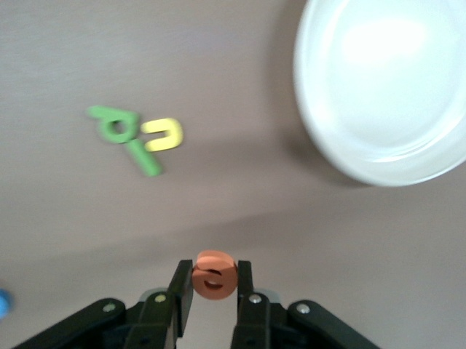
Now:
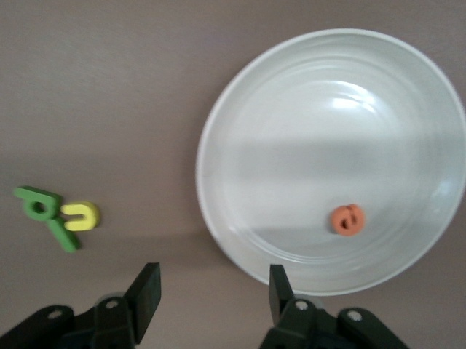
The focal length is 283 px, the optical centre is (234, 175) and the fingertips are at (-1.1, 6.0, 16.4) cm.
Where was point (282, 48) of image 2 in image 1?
out of view
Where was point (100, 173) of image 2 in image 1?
[182, 83]
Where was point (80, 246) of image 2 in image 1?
[161, 169]
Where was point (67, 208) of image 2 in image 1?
[148, 125]
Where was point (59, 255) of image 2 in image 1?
[140, 180]
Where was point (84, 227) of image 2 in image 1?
[169, 144]
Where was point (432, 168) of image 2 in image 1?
out of view
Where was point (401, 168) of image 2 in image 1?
out of view
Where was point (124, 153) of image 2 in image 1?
[207, 58]
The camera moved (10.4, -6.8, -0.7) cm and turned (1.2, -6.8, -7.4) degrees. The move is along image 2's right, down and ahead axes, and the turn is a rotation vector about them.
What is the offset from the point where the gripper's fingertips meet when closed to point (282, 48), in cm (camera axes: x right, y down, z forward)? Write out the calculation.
Same point in image 1: out of view, so can't triangulate
Estimated depth ≈ 18.8 cm
Right of the camera = (x - centre x) * depth / focal length = (282 - 234) * 18.8 / 283 = 3.2 cm
Down from the camera = (y - centre y) * depth / focal length = (48 - 175) * 18.8 / 283 = -8.4 cm
From the fingertips = (right, down, depth) - fingertips = (3.2, -8.4, 18.8) - (-1.1, 6.0, 16.4) = (4.3, -14.4, 2.4) cm
Is that point where the fingertips would close? no
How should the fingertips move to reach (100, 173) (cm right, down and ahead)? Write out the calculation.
Same point in image 1: (182, 83)
Lens distortion: small
Without the rotation = (182, 83) rotated by (-1.2, 6.8, 7.4) degrees = (228, 87)
Shift in x = 228 - 100 = 128 px
Pixels from centre = 228 - 234 = -6 px
Depth = (focal length * move right - pixels from centre * move ahead) / shift = (283 * 10.4 - (-6) * (-0.7)) / 128 = (2943.2 - 4.2) / 128 = 2939 / 128 = 23.0 cm
Right of the camera = (x - centre x) * depth / focal length = (100 - 234) * 23.0 / 283 = -10.9 cm
Down from the camera = (y - centre y) * depth / focal length = (173 - 175) * 23.0 / 283 = -0.2 cm
From the fingertips = (right, down, depth) - fingertips = (-10.9, -0.2, 23.0) - (-1.1, 6.0, 16.4) = (-9.8, -6.2, 6.6) cm
Is that point where the fingertips would close? no
